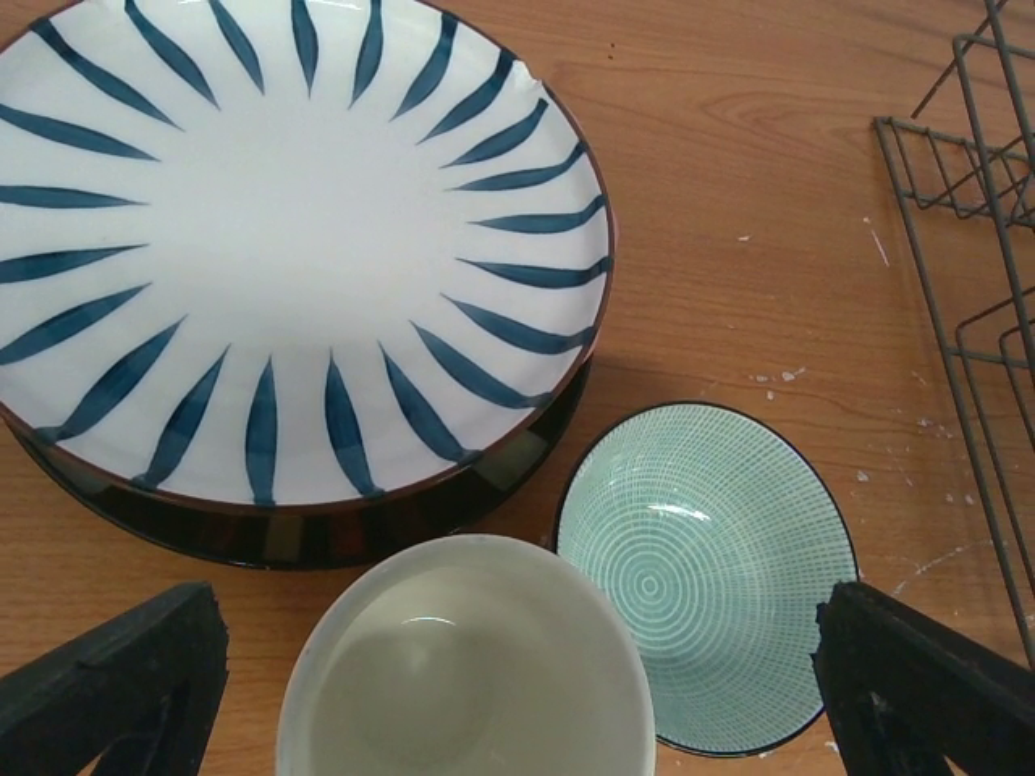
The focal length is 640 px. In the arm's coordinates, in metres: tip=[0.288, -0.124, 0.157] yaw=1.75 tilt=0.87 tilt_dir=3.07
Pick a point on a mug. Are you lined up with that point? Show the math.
Mug: at (473, 655)
Where the gripper would land if lowered straight down: (403, 641)
Gap right in the image ≈ 0.026 m
Gap up in the image ≈ -0.005 m
Image right, in the arm's axes = (cos(yaw), sin(yaw)) = (cos(1.75), sin(1.75)) = (-0.178, 0.984)
Image up, in the arm's axes = (-sin(yaw), cos(yaw)) = (-0.984, -0.178)
Move = gap right × image right + gap up × image up = 0.026 × (-0.178, 0.984) + (-0.005) × (-0.984, -0.178) = (0.000, 0.026) m
New position = tip + move = (0.288, -0.124) + (0.000, 0.026) = (0.288, -0.098) m
Distance to move = √(0.000² + 0.026²) = 0.026 m
Lined up (within 0.02 m)? 0.026 ≥ 0.02, so no
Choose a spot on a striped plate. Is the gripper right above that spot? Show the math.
Striped plate: at (308, 246)
Where the gripper would land if lowered straight down: (403, 641)
Gap right in the image ≈ -0.047 m
Gap up in the image ≈ 0.117 m
Image right, in the arm's axes = (cos(yaw), sin(yaw)) = (cos(1.75), sin(1.75)) = (-0.178, 0.984)
Image up, in the arm's axes = (-sin(yaw), cos(yaw)) = (-0.984, -0.178)
Move = gap right × image right + gap up × image up = -0.047 × (-0.178, 0.984) + 0.117 × (-0.984, -0.178) = (-0.107, -0.067) m
New position = tip + move = (0.288, -0.124) + (-0.107, -0.067) = (0.181, -0.191) m
Distance to move = √((-0.107)² + (-0.067)²) = 0.126 m
Lined up (within 0.02 m)? 0.126 ≥ 0.02, so no
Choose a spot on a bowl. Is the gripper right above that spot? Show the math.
Bowl: at (709, 532)
Where the gripper would land if lowered straight down: (403, 641)
Gap right in the image ≈ 0.118 m
Gap up in the image ≈ 0.042 m
Image right, in the arm's axes = (cos(yaw), sin(yaw)) = (cos(1.75), sin(1.75)) = (-0.178, 0.984)
Image up, in the arm's axes = (-sin(yaw), cos(yaw)) = (-0.984, -0.178)
Move = gap right × image right + gap up × image up = 0.118 × (-0.178, 0.984) + 0.042 × (-0.984, -0.178) = (-0.062, 0.109) m
New position = tip + move = (0.288, -0.124) + (-0.062, 0.109) = (0.226, -0.015) m
Distance to move = √((-0.062)² + 0.109²) = 0.125 m
Lined up (within 0.02 m)? 0.125 ≥ 0.02, so no
